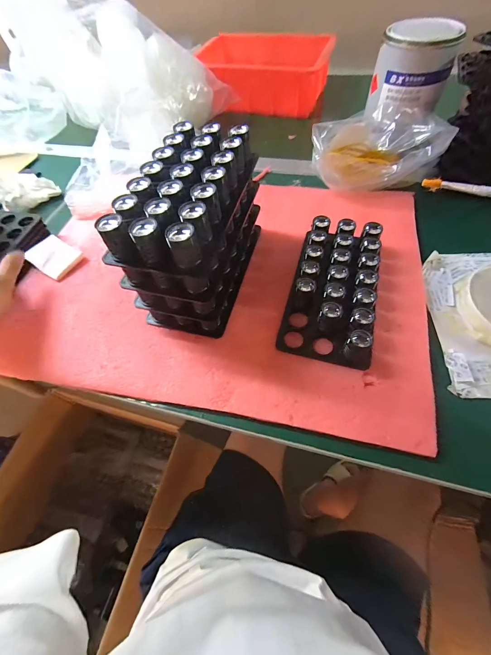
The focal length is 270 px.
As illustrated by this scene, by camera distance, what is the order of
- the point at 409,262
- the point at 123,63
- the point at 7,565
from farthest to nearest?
the point at 123,63 > the point at 409,262 > the point at 7,565

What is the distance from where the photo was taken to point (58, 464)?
2.565 feet

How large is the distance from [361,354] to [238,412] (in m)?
0.142

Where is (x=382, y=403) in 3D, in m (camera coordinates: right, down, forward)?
(0.132, 0.074, 0.266)

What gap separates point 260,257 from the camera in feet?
1.257

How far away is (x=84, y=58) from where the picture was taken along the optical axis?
0.482 m

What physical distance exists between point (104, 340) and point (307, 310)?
243 millimetres

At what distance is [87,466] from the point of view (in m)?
0.814

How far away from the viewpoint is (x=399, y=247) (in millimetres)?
366

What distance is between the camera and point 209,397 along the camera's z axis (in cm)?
28.4

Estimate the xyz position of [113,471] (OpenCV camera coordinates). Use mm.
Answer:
(-402, 439, 835)

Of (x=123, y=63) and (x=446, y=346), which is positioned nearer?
(x=446, y=346)

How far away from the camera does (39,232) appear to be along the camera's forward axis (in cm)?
40.9

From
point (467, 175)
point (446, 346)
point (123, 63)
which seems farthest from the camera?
point (123, 63)

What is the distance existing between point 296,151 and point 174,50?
0.273 m

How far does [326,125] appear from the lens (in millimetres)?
397

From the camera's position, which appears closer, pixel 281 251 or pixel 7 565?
pixel 7 565

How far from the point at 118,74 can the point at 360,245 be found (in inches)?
20.94

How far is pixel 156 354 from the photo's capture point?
0.312 meters

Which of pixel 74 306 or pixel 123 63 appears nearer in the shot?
pixel 74 306

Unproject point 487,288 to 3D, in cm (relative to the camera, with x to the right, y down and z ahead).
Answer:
(28.1, -4.6, 31.9)

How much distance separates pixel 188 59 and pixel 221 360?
22.59 inches

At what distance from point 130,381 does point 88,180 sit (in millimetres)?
329
